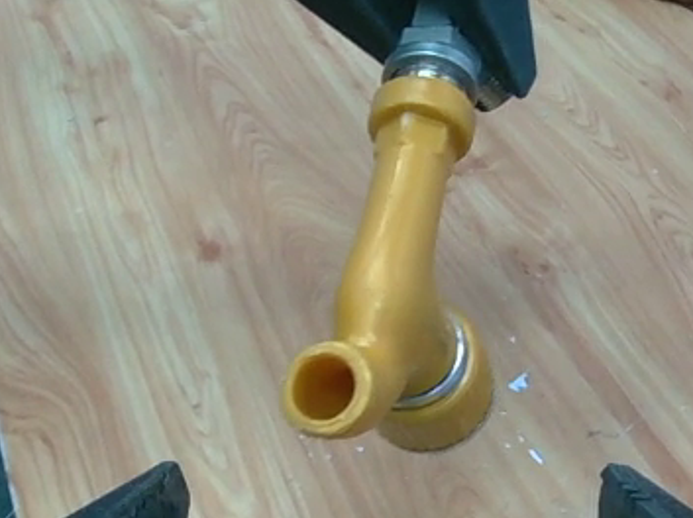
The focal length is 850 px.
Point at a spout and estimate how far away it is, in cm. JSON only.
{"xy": [391, 379], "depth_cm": 18.3}
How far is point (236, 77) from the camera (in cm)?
53.9
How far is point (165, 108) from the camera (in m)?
0.510
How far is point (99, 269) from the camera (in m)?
0.420
